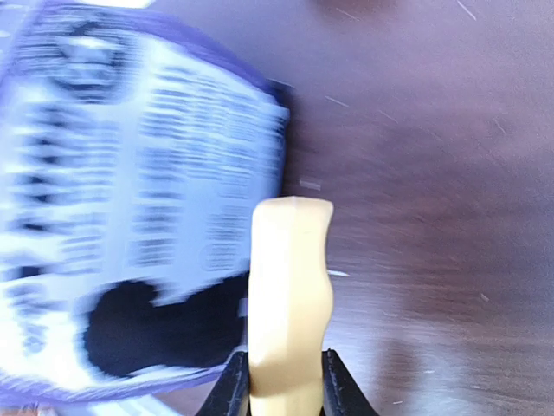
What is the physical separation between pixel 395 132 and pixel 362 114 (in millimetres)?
28

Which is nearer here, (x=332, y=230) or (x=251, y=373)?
(x=251, y=373)

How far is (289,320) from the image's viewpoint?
69mm

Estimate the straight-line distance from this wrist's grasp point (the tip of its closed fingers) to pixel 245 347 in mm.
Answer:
107

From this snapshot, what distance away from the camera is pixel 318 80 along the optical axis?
8.78 inches

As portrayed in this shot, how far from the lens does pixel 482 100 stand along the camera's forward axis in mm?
155

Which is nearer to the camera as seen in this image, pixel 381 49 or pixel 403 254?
pixel 403 254

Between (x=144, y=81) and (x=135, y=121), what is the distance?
0.078ft

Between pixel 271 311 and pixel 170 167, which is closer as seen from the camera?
pixel 271 311

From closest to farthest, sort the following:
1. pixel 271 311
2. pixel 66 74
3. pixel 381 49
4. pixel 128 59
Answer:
1. pixel 271 311
2. pixel 66 74
3. pixel 128 59
4. pixel 381 49

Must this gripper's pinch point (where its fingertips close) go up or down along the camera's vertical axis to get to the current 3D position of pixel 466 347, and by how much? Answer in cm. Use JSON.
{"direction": "down", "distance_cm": 3.2}

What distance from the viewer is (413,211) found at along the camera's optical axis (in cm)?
17.2

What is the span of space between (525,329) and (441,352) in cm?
5.5

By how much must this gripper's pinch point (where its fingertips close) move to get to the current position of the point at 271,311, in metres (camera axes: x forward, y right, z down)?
(-0.023, -0.004, -0.028)

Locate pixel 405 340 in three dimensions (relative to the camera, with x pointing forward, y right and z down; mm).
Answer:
(160, 78, 84)

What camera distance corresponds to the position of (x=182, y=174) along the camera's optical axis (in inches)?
5.61

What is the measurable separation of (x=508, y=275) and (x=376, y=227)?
9.1 centimetres

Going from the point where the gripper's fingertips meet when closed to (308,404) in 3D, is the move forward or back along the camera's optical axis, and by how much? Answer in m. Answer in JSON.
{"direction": "back", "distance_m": 0.023}

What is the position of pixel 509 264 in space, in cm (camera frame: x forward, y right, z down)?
(13.5, 13.5, 3.5)

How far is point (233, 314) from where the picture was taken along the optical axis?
0.174 meters

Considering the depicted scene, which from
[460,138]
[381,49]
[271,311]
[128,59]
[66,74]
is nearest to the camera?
[271,311]

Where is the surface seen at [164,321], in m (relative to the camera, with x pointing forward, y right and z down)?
(0.134, -0.060, 0.059)

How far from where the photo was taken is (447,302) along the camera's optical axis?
15.1cm

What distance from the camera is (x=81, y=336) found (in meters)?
0.101

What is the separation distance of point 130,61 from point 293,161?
137 mm

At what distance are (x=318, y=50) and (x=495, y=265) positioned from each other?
0.213 meters

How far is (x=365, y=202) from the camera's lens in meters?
0.189
